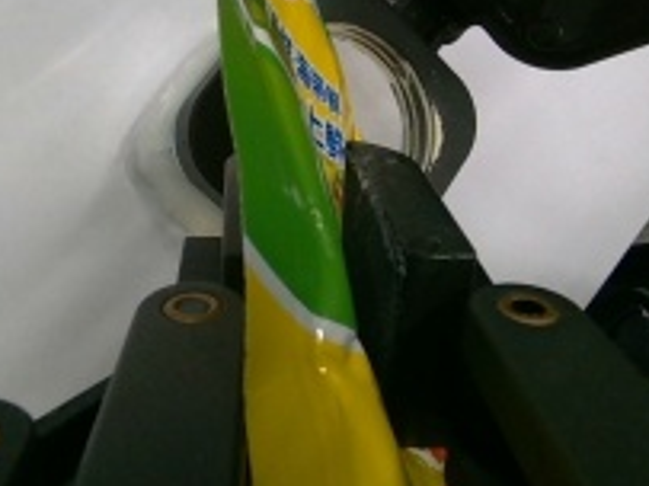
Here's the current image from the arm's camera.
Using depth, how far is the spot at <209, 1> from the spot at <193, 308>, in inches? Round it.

It's about 8 in.

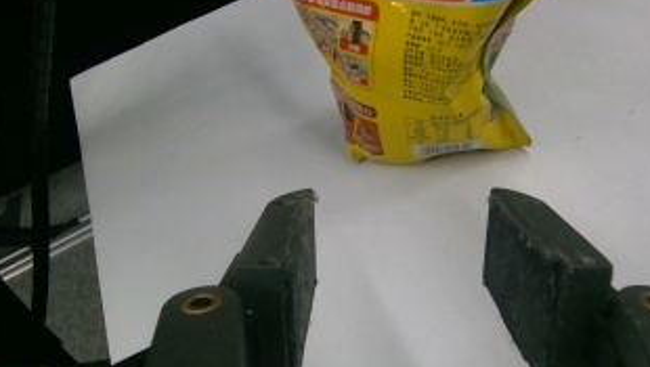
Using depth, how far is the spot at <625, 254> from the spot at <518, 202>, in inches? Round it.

It's about 5 in.

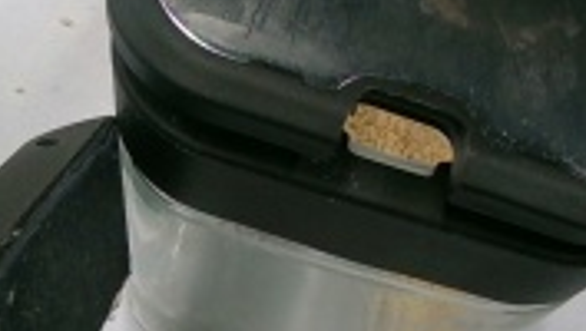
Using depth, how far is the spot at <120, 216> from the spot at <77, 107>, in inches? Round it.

It's about 3 in.

